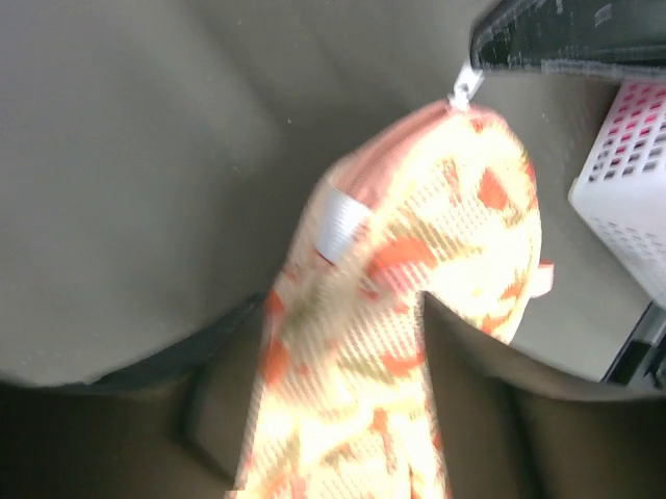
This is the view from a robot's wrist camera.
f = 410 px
Of the spot at pixel column 35, row 150 and the spot at pixel column 304, row 84, the one sitting further away is the spot at pixel column 304, row 84.
The spot at pixel column 148, row 82 sits 172mm from the camera.
The spot at pixel column 275, row 45 is at a depth of 196mm.
The spot at pixel column 315, row 175 is at a depth of 215mm.
Going straight from the spot at pixel column 275, row 45 to the spot at pixel column 315, row 175 covers 66mm.
The distance from the camera to the spot at pixel column 385, row 59 is 227mm.
In this image, the depth of the spot at pixel column 358, row 181 is roughly 144mm.
